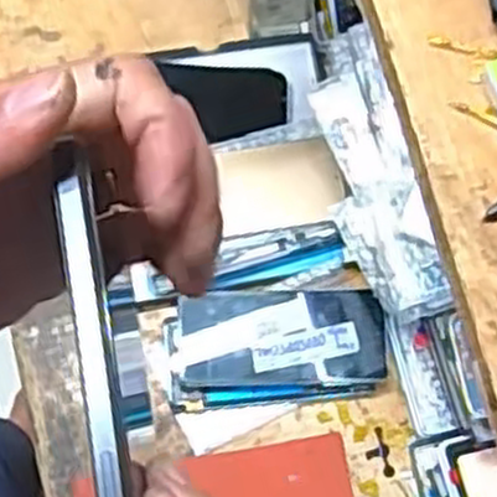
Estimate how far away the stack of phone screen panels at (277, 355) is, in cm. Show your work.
Endpoints: (168, 352), (385, 340)
Actual size ~ 16.9 cm
Apparent size = sqrt((385 - 168)**2 + (352 - 340)**2) = 217 px
Focal length ~ 960 px
Distance = focal length * actual size / apparent size = 960 * 16.9 / 217 = 74.8 cm
